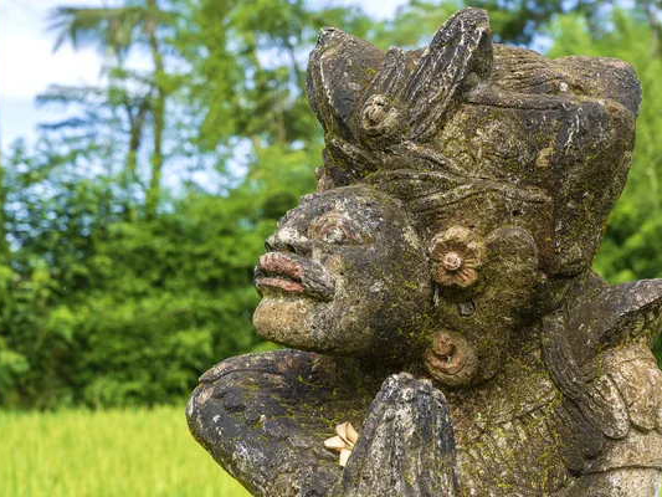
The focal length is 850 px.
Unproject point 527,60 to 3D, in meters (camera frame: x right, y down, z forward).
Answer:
(0.47, -0.45, 2.05)

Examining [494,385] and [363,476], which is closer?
[363,476]

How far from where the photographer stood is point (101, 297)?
6799mm

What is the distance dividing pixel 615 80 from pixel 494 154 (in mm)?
429

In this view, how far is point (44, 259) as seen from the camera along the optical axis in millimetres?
6777

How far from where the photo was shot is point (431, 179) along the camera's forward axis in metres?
1.91

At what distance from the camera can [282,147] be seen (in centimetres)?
918

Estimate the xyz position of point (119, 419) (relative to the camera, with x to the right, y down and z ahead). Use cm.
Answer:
(-132, 107, 530)

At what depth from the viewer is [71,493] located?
3.37 m

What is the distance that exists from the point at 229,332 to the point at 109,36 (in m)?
5.92

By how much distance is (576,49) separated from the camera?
936 centimetres

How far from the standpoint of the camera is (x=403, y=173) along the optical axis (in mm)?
1933

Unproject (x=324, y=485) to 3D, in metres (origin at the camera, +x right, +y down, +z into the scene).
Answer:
(-0.01, 0.49, 1.75)

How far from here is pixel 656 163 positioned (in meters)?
9.22

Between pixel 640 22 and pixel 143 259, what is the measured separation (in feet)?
24.6

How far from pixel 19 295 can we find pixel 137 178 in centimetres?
142

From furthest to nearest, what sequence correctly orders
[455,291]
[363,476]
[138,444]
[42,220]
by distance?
[42,220] > [138,444] > [455,291] > [363,476]

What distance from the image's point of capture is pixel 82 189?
22.2 ft

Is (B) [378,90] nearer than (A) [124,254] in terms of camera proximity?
Yes

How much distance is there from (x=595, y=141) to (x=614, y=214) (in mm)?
6725

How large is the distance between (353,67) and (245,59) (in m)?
7.59

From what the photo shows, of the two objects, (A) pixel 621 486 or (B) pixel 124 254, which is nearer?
(A) pixel 621 486

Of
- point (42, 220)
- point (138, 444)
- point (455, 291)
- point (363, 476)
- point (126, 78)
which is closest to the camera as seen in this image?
point (363, 476)
